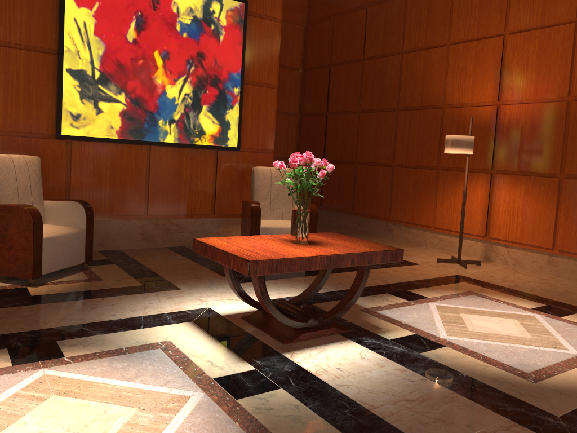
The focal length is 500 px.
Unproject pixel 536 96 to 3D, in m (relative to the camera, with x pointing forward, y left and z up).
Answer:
(5.46, -2.72, 1.09)

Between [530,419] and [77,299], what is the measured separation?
9.47 feet

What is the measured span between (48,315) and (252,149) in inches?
134

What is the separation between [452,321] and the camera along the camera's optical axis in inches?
140

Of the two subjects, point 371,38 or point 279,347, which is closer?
point 279,347

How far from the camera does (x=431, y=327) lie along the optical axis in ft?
11.1

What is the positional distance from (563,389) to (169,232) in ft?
13.7

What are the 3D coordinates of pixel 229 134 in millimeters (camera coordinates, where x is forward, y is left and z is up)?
(5813, 686, 722)

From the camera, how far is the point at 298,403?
2210mm

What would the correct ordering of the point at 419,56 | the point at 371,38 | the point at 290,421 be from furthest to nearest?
the point at 371,38
the point at 419,56
the point at 290,421

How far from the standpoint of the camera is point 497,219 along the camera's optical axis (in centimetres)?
584

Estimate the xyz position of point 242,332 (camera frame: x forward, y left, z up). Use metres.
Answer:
(3.06, 0.28, -0.83)

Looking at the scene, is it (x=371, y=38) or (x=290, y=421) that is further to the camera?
(x=371, y=38)

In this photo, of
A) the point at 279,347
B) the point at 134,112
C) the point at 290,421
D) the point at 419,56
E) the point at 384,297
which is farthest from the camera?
the point at 419,56

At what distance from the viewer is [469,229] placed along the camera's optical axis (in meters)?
6.16

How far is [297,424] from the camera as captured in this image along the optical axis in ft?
6.68

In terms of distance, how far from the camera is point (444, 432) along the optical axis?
6.71 feet

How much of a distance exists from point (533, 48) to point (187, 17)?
380 cm

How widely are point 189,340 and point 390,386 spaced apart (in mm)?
1164

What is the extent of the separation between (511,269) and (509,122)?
1.67m

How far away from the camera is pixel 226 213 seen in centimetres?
596

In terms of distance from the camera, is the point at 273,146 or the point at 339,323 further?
the point at 273,146

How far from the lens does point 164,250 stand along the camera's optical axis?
5445 millimetres
